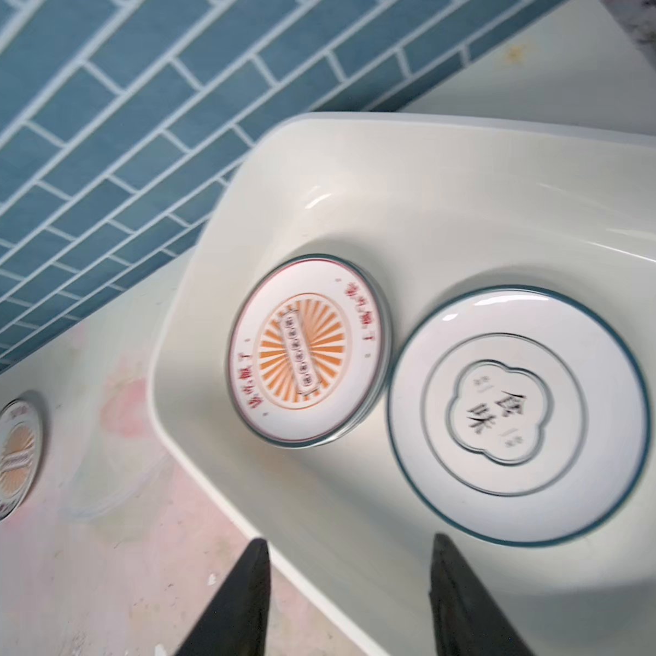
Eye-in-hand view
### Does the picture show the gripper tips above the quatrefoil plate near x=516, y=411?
no

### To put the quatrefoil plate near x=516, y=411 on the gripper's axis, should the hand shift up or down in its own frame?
down

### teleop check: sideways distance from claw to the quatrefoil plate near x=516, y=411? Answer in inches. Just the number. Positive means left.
-5

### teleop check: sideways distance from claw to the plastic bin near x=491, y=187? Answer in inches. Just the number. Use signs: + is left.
-5

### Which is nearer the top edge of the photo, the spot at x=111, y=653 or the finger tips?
the finger tips

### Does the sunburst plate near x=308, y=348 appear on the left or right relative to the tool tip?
left

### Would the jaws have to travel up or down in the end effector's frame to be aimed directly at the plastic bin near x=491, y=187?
up

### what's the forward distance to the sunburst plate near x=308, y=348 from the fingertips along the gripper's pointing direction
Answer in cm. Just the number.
26

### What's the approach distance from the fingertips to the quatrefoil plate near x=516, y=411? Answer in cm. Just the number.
17

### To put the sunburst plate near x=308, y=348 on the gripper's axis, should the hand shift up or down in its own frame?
down

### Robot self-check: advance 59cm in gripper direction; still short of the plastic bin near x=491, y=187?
no

